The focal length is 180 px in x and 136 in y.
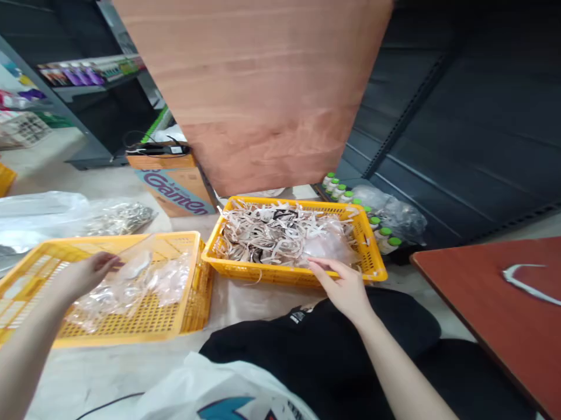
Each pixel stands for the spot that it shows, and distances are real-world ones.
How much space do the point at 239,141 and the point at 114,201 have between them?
894 millimetres

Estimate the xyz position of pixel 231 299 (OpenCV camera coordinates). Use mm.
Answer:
(-219, 525, 789)

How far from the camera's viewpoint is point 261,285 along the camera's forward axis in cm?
83.0

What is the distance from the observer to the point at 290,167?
107.0 cm

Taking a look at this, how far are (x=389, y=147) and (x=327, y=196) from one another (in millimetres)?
470

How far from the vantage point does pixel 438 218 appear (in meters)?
0.924

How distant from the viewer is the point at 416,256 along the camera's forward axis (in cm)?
42.4

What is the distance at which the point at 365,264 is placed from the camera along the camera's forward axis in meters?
0.734

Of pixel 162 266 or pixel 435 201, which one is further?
pixel 435 201

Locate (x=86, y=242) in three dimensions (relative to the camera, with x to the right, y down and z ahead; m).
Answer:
(-0.820, 0.183, 0.698)

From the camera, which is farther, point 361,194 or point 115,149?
point 115,149

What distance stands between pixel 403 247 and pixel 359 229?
275mm

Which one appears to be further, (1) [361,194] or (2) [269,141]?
(1) [361,194]

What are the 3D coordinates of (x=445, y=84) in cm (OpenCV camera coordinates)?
(60.0, -61.8, 74.8)

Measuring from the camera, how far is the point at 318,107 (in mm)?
777

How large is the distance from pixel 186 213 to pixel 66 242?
52.5 centimetres

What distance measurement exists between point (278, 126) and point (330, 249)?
0.722 meters

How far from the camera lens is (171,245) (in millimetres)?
764

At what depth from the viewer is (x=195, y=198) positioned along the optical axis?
3.167 feet

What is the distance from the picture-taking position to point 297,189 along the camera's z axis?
139.2 cm

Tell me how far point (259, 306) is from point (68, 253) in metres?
0.881
